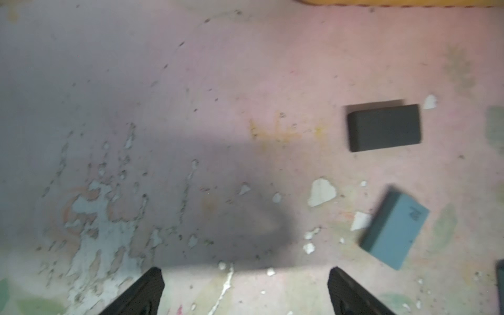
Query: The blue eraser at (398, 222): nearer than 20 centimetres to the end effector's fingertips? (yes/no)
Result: yes
